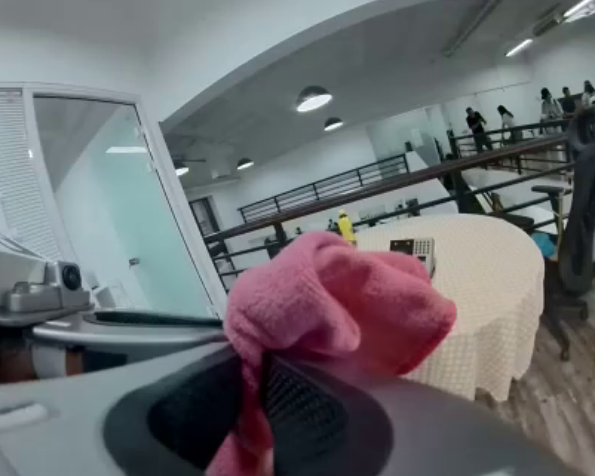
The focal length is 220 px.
- What depth does the camera see point column 169, row 79 at?
- 154 cm
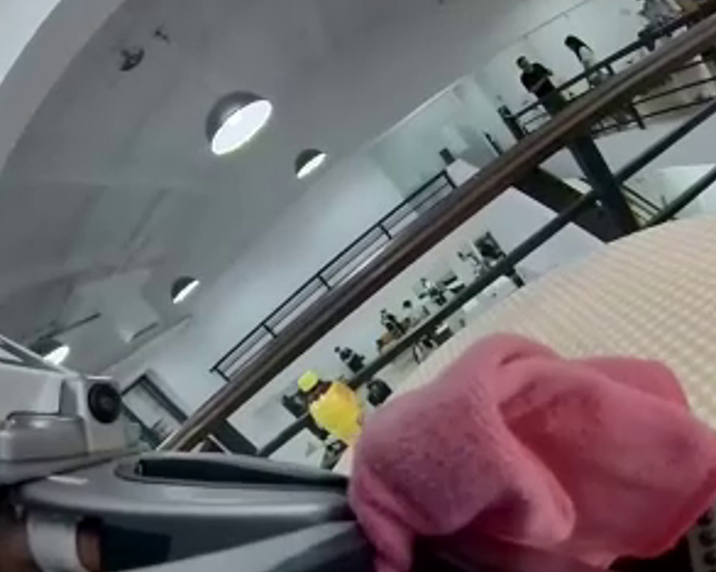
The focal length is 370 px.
- What depth does the camera see the cloth at pixel column 533, row 436 at?
- 8 cm
